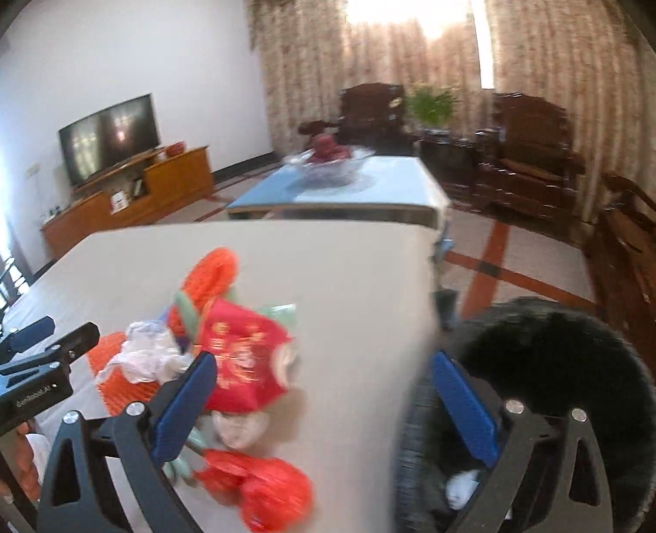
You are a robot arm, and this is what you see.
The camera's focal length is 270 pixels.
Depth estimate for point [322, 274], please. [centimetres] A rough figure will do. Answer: 39 cm.
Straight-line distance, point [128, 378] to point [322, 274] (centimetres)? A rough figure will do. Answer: About 29 cm, straight-line.
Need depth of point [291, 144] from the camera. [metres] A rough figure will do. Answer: 3.53 m.
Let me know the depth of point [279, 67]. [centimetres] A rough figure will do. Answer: It's roughly 290 cm from the lens.
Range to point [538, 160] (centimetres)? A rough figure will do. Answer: Its depth is about 152 cm.
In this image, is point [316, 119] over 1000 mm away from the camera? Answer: Yes.
